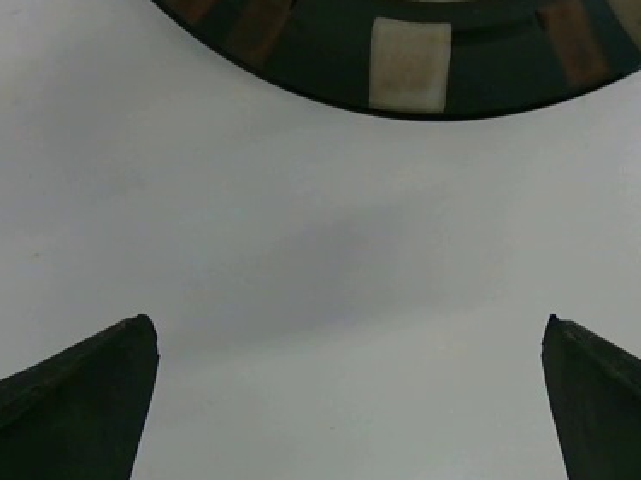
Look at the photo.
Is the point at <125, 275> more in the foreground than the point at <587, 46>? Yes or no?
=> no
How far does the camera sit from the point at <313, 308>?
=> 267 millimetres
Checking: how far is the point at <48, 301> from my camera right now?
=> 287 millimetres
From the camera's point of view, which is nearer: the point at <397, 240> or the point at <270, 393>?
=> the point at <397, 240>
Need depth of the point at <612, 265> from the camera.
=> 236 millimetres
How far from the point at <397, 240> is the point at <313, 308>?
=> 46 millimetres
